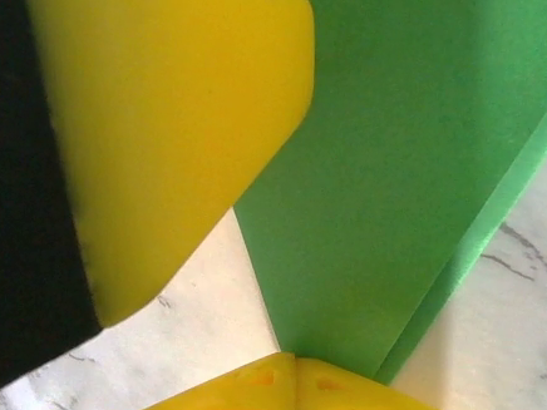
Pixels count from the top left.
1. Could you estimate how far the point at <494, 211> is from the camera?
Around 7 cm.
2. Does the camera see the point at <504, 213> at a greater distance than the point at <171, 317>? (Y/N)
N.
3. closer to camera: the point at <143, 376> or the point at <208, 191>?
The point at <208, 191>.
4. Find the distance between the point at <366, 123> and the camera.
Around 7 cm.
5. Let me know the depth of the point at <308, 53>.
Around 7 cm.
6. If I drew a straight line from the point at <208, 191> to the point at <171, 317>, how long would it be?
Around 7 cm.
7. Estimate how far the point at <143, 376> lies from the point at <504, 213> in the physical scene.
Around 9 cm.
